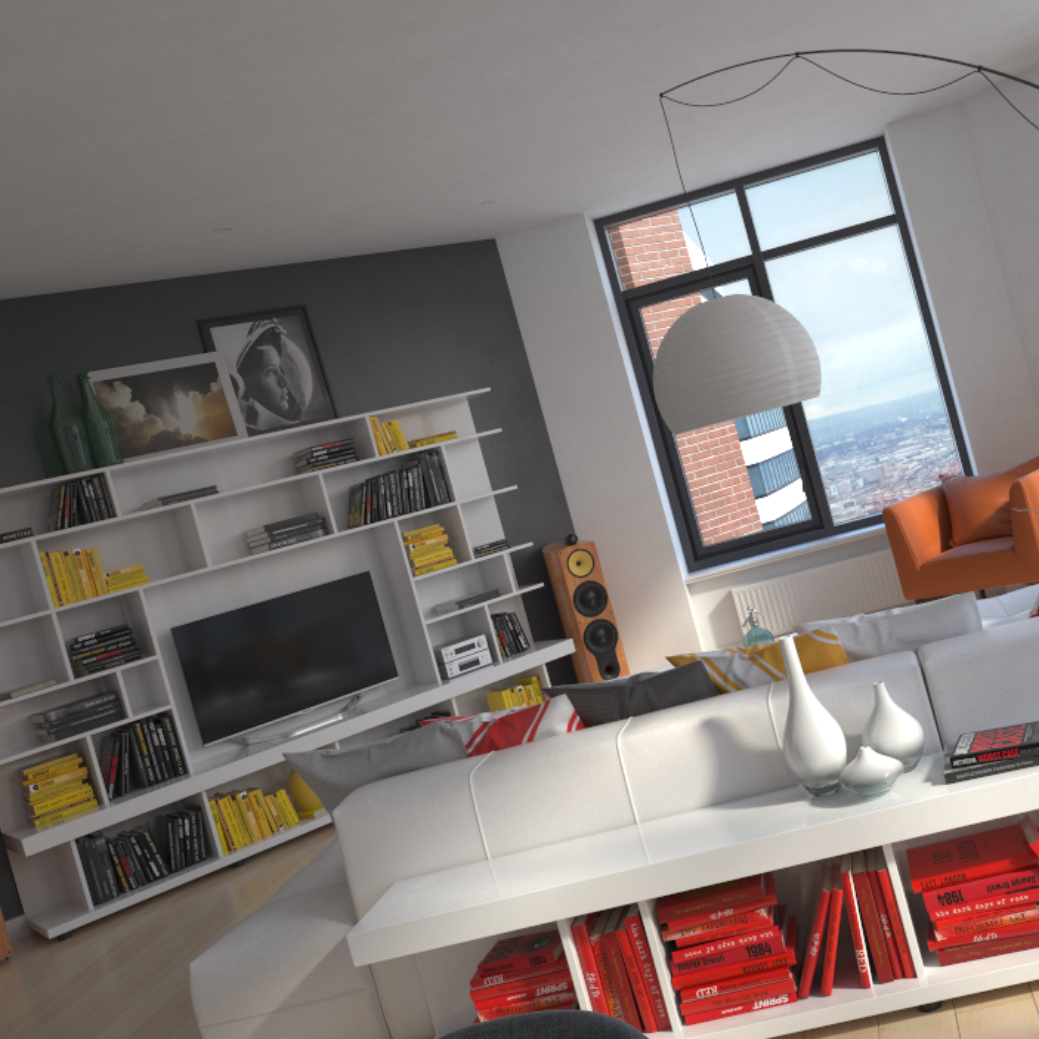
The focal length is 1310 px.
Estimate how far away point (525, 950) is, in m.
3.296
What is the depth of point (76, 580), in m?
6.318
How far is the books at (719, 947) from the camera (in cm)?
323.3
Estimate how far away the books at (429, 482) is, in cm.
759.5
